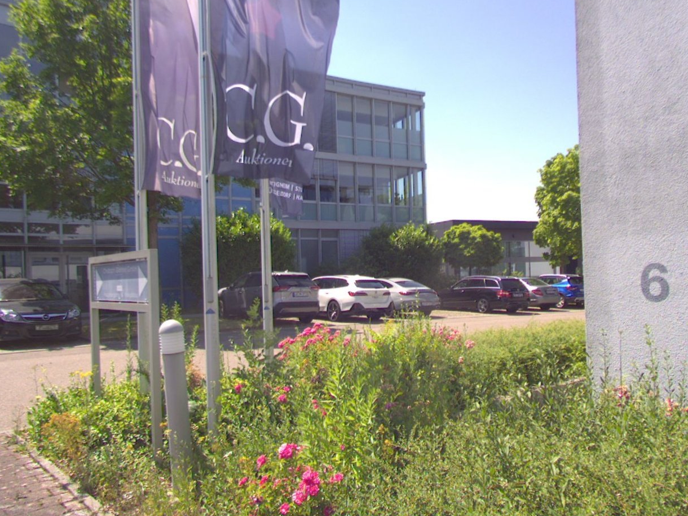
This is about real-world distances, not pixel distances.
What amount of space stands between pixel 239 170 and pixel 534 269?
6144cm

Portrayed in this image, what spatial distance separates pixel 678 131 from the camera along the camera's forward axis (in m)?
5.48

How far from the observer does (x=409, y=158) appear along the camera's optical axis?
32662 millimetres

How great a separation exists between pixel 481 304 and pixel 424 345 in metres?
16.0

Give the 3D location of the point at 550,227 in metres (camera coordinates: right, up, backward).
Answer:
(13.00, 1.87, -34.64)

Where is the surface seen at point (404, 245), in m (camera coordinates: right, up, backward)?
(2.97, 0.58, -27.12)

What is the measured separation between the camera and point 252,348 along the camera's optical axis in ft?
41.6

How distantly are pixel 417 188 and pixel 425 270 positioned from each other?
286 inches

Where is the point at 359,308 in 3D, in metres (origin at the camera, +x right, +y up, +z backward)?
(0.51, -1.57, -17.91)

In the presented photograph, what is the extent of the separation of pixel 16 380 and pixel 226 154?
254 inches

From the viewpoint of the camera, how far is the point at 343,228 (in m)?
30.2

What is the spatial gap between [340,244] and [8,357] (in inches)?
788

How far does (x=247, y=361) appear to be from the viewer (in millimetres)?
10927

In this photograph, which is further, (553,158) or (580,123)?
(553,158)

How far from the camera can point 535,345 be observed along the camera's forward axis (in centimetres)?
926

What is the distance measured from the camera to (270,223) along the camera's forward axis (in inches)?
271

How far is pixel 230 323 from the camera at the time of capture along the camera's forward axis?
17.0 m

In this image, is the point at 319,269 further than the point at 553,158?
No

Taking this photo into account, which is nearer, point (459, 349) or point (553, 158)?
point (459, 349)

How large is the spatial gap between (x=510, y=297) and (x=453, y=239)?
14.0 metres

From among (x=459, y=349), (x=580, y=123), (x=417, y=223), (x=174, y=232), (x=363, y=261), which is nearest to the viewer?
(x=580, y=123)

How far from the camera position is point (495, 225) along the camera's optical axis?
4767 centimetres

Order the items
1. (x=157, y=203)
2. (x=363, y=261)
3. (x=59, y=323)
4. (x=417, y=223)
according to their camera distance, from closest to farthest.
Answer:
1. (x=59, y=323)
2. (x=157, y=203)
3. (x=363, y=261)
4. (x=417, y=223)
